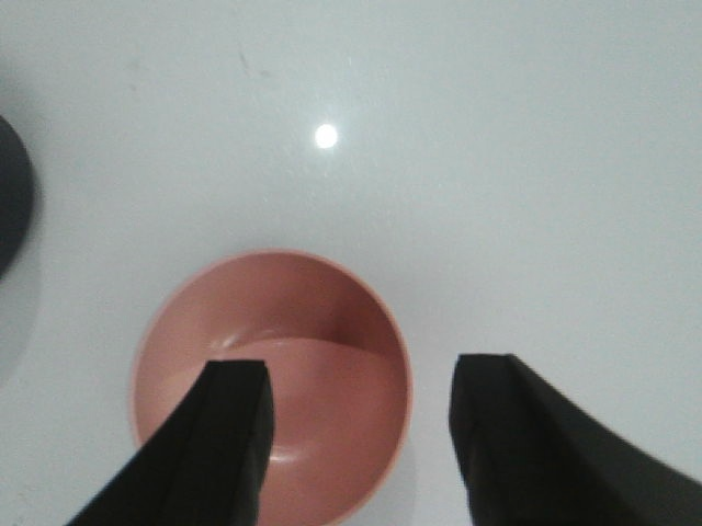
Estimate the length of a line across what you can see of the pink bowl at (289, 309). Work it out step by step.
True size ≈ 13.1 cm
Edge pixels: (166, 303), (392, 459)
Size in pixels = √((392 - 166)² + (459 - 303)²) = 275 px
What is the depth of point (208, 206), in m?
0.341
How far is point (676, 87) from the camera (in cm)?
35.9
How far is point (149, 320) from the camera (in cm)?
32.0
